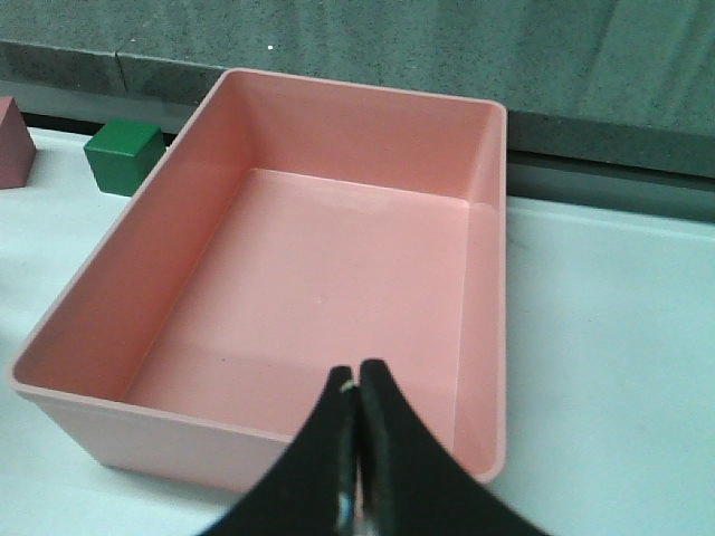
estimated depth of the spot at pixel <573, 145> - 18.7 inches.
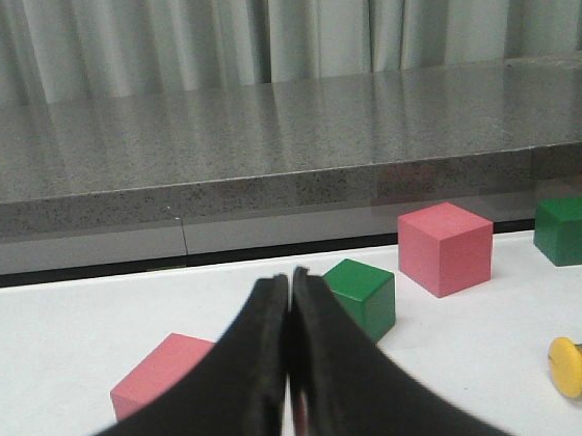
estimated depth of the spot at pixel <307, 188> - 20.9 inches.
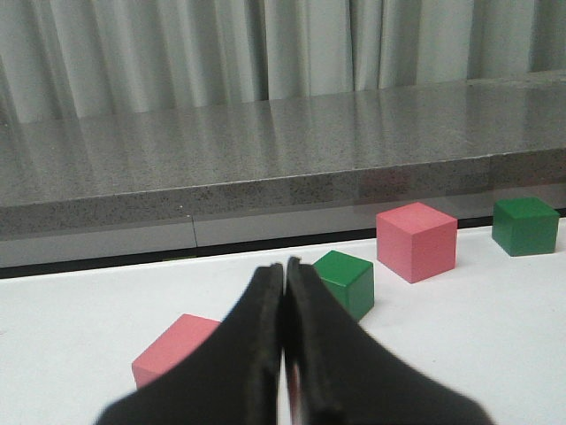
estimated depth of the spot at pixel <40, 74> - 42.6 inches.
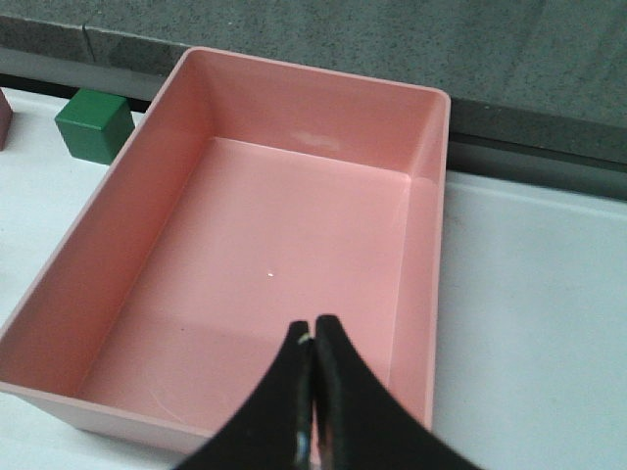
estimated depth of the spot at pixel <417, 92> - 16.8 inches.
